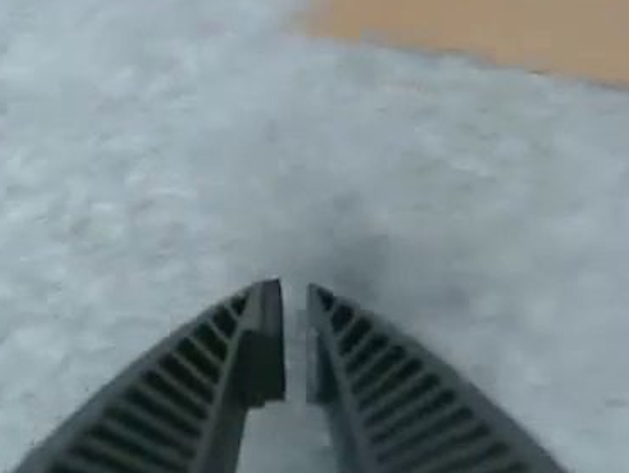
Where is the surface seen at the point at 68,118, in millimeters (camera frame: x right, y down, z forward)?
(-87, -42, 270)

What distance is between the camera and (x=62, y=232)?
25.3 cm

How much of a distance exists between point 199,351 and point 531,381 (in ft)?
0.610

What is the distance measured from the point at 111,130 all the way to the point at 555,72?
0.191m

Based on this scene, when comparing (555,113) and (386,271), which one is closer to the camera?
(386,271)

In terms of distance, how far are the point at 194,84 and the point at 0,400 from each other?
5.05 inches

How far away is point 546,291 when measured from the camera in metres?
0.287

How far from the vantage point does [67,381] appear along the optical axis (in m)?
0.236

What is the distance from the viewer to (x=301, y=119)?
0.293m

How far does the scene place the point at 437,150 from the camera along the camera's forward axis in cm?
30.2

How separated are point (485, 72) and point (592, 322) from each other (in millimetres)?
113

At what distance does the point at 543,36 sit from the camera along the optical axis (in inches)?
12.18

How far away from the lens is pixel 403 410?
0.327 ft

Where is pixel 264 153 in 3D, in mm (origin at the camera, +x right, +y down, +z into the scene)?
(-19, -31, 283)

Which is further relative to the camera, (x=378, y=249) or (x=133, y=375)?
(x=378, y=249)

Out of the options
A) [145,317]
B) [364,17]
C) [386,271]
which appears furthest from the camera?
[364,17]

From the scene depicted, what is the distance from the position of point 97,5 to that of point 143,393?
0.227 m

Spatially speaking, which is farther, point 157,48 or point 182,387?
point 157,48

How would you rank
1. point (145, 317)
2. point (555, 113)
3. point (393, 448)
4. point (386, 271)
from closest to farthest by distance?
point (393, 448), point (145, 317), point (386, 271), point (555, 113)

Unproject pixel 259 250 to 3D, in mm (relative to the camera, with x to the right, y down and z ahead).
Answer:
(-19, 5, 266)

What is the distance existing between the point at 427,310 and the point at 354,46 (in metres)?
0.115

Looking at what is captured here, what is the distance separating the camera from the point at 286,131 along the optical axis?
0.289 metres

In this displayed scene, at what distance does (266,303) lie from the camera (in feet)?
0.416
